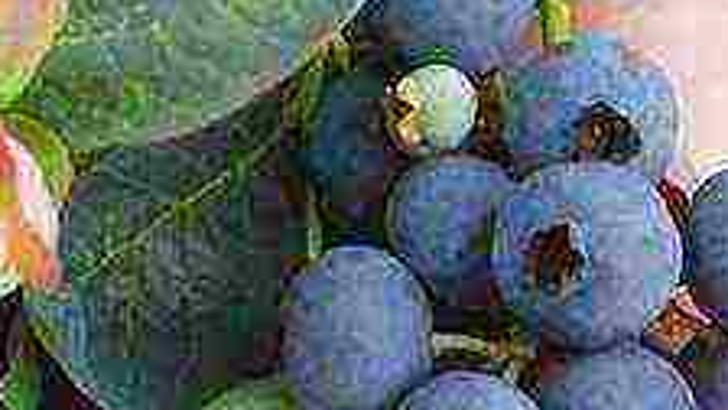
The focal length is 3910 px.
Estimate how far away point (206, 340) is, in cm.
40.5
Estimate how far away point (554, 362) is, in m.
0.39
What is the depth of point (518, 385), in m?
0.40
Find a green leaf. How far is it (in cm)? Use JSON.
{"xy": [193, 1], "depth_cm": 37.5}
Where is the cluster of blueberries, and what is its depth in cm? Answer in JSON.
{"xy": [537, 258], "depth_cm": 38.0}
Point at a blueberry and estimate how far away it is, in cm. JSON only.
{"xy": [586, 255], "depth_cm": 37.8}
